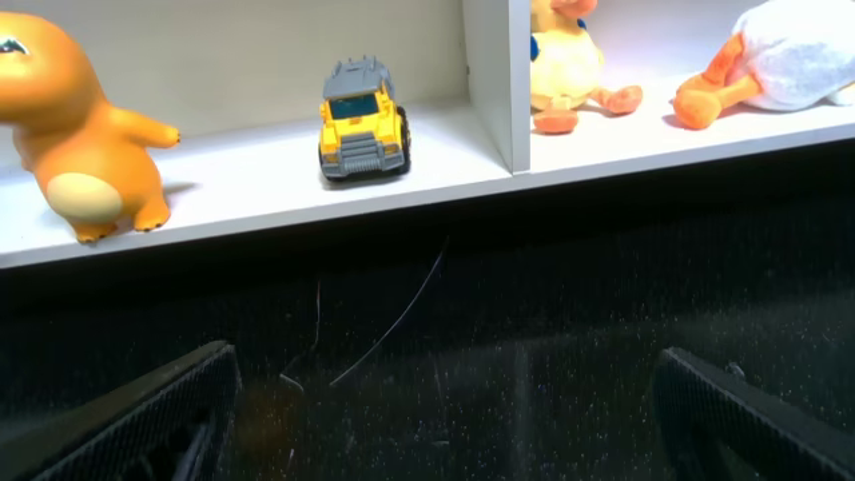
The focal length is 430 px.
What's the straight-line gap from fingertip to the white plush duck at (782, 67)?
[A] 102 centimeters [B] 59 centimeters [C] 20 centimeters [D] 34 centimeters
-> D
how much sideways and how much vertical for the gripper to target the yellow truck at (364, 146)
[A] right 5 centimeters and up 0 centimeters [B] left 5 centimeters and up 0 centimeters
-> B
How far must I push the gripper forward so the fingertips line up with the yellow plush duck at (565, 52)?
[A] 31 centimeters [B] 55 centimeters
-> A
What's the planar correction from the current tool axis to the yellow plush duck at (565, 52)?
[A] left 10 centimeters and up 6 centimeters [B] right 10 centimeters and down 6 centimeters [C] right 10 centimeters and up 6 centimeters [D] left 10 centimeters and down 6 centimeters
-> C
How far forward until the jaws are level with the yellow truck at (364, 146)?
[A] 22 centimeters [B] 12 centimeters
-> A
